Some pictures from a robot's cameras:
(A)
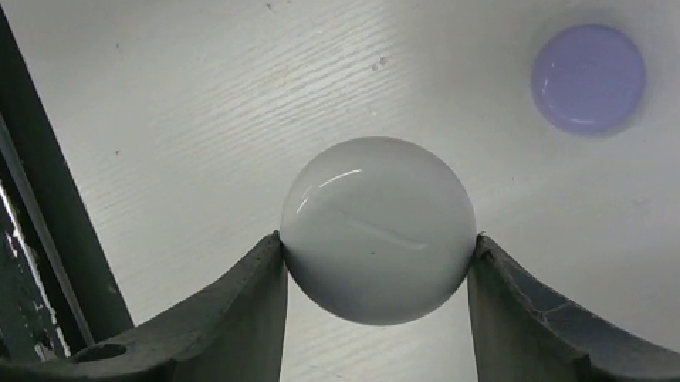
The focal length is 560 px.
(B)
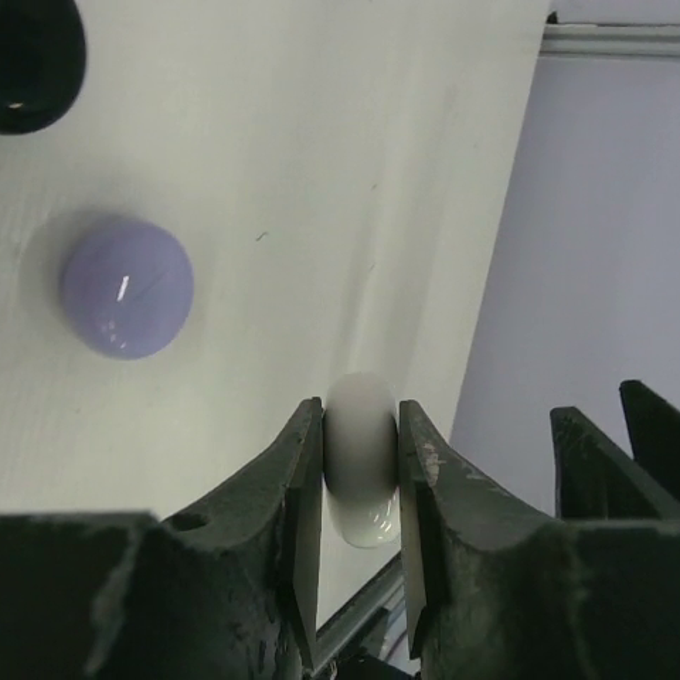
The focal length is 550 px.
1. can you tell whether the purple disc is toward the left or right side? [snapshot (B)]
left
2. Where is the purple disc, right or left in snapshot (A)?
right
